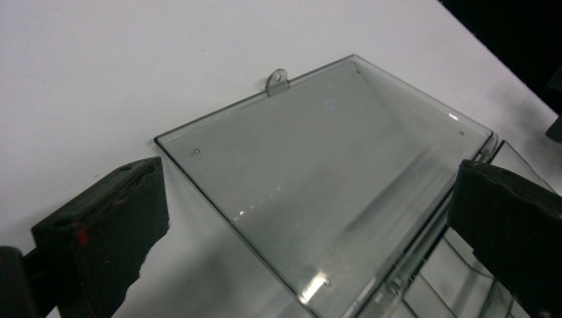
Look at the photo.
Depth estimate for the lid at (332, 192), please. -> About 17.8 cm.
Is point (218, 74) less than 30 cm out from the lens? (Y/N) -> Y.
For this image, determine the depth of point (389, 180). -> Maybe 20.1 cm.
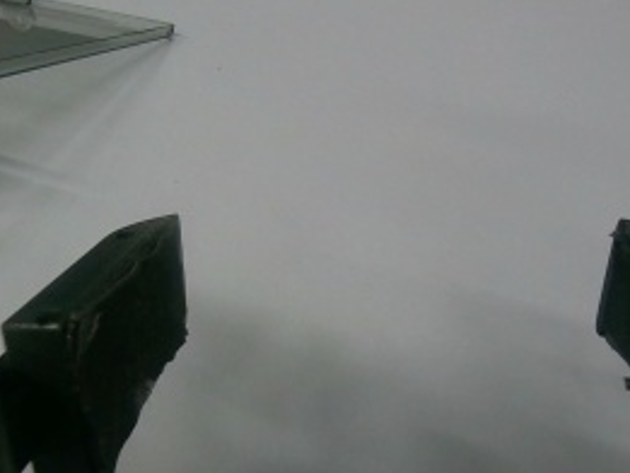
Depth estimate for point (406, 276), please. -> About 15.8 cm.
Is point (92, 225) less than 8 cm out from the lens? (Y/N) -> N.
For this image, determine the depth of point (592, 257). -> Maybe 16.4 cm.
